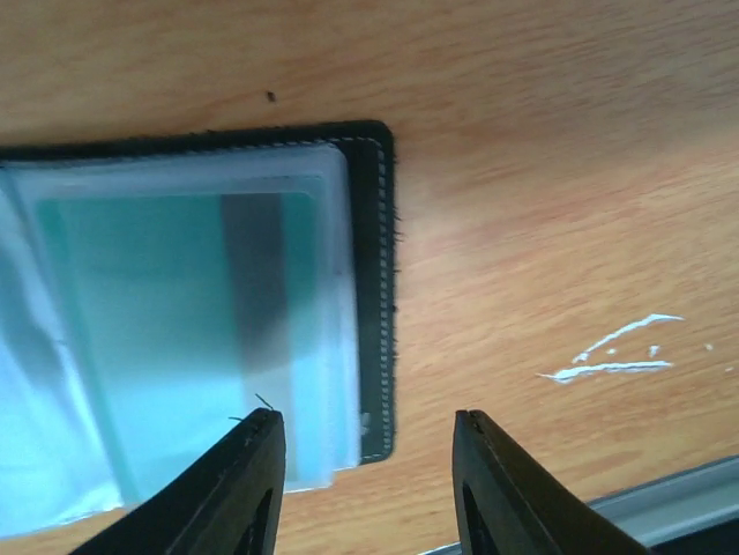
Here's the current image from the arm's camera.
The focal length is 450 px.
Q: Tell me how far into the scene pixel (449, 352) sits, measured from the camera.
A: Approximately 134 millimetres
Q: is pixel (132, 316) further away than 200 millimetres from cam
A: No
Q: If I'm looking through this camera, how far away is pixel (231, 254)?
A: Approximately 97 millimetres
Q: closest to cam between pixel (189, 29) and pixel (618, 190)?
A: Pixel (189, 29)
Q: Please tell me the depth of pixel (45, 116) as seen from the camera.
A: Approximately 88 millimetres
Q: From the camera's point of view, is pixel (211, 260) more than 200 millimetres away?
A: No
